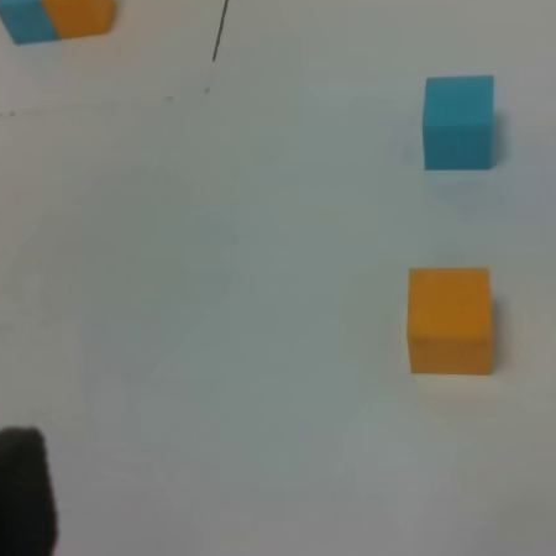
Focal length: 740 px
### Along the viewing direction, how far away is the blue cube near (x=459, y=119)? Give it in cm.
43.5 centimetres or so.

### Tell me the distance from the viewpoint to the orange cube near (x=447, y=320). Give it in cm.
Looks like 36.0 centimetres.

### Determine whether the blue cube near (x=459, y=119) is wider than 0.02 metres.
yes

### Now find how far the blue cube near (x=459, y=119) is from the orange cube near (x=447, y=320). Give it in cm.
Roughly 13.7 centimetres in a straight line.

